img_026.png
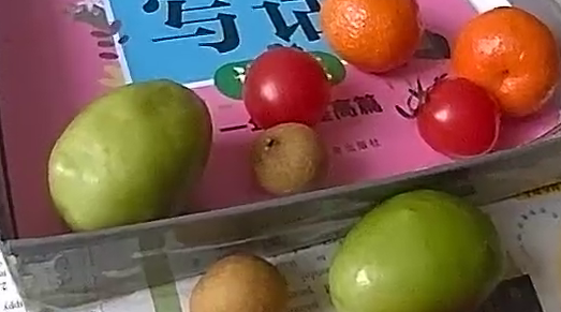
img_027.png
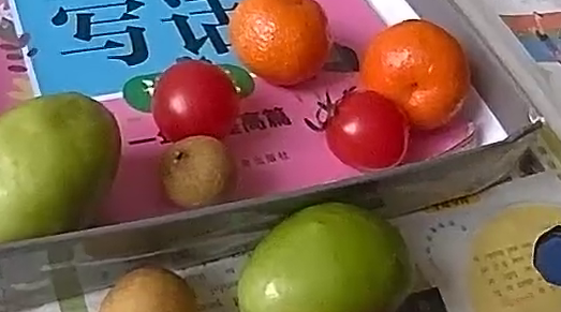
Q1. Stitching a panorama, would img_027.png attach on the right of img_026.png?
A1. yes

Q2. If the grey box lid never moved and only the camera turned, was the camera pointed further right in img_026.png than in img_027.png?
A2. no

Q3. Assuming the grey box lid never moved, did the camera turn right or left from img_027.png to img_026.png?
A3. left

